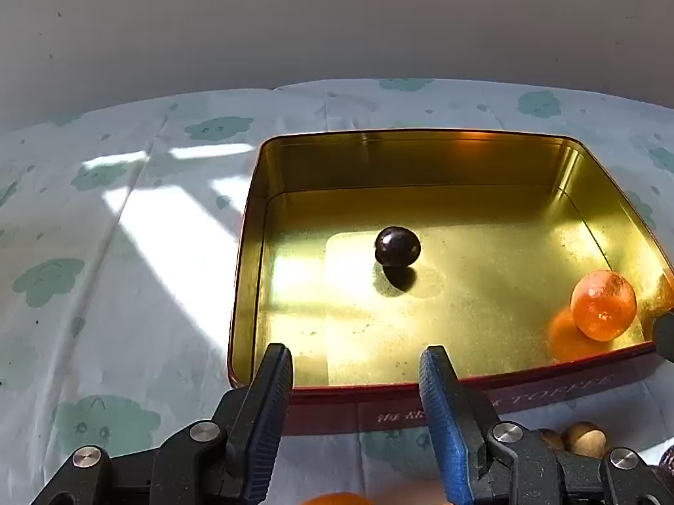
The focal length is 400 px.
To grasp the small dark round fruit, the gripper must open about 2.6 cm.
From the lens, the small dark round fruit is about 22.9 cm away.
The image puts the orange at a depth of 18.9 cm.
